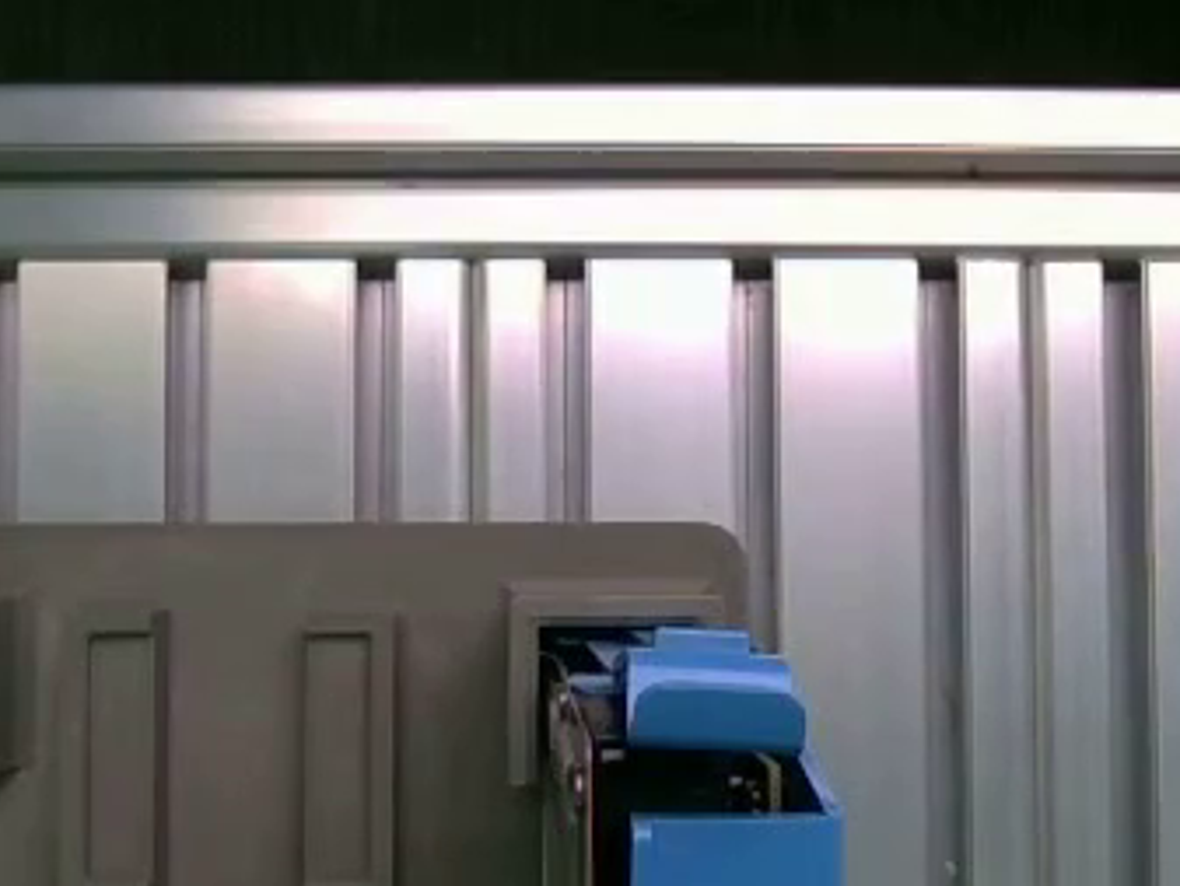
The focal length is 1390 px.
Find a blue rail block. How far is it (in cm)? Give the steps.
Pixel: (698, 691)
Opposite edges: (629, 686), (797, 694)
Apparent span = √((797 − 629)² + (694 − 686)²) = 168 px
True span ≈ 1.6 cm
Distance from the camera = focal length × true span / apparent span = 1390 × 1.6 / 168 = 13.2 cm
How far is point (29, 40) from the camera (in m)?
1.095
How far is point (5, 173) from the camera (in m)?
0.290
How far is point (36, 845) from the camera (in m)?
0.274
